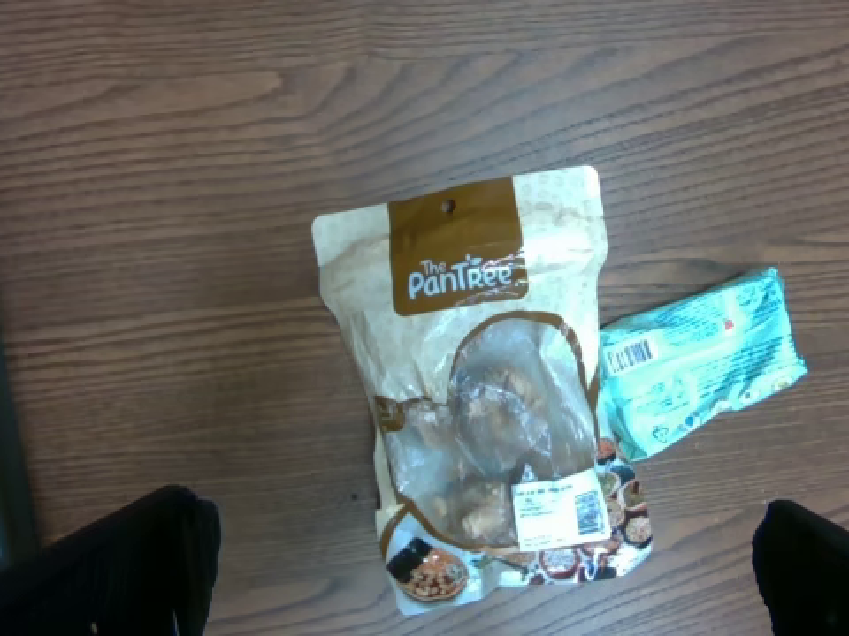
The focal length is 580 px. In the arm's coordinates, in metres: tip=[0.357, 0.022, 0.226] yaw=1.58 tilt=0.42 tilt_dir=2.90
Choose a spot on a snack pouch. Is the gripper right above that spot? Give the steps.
Snack pouch: at (481, 389)
Where the gripper would land: (437, 365)
Error right in the image ≈ 0.024 m
Error up in the image ≈ -0.013 m
Image right, in the arm's axes = (cos(yaw), sin(yaw)) = (cos(1.58), sin(1.58)) = (-0.009, 1.000)
Image up, in the arm's axes = (-sin(yaw), cos(yaw)) = (-1.000, -0.009)
Move = error right × image right + error up × image up = 0.024 × (-0.009, 1.000) + (-0.013) × (-1.000, -0.009) = (0.013, 0.024) m
Goal = tip + move = (0.357, 0.022) + (0.013, 0.024) = (0.370, 0.046) m
Length of the move = √(0.013² + 0.024²) = 0.027 m
Lined up (within 0.02 m)? 0.027 ≥ 0.02, so no
